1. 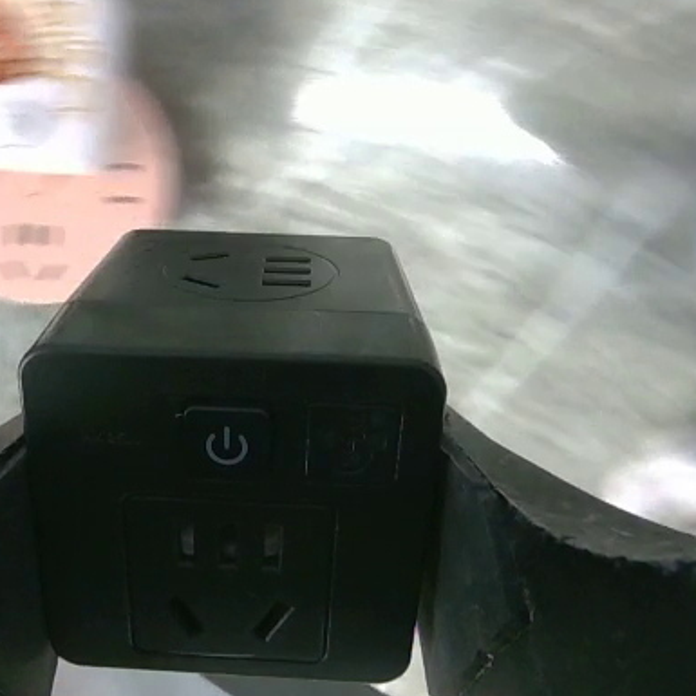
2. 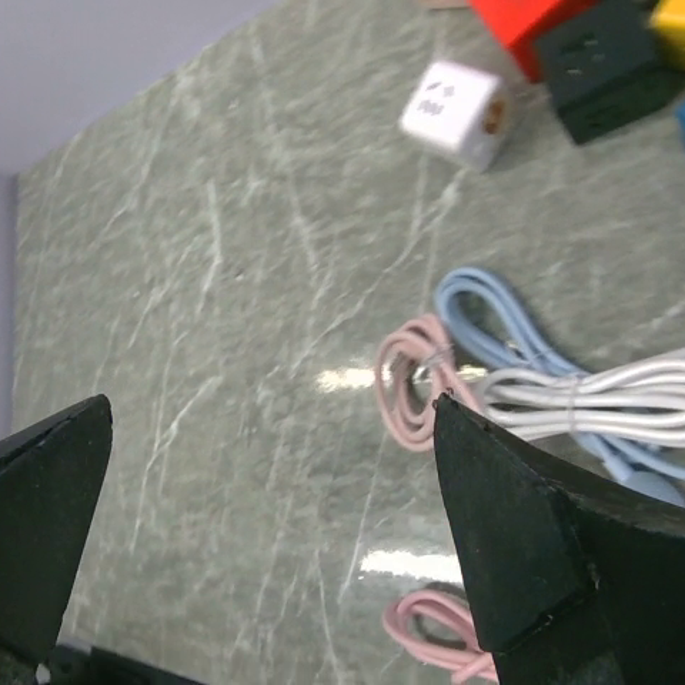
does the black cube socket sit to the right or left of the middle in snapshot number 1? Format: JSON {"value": "left"}
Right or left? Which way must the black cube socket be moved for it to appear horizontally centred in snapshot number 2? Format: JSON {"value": "left"}
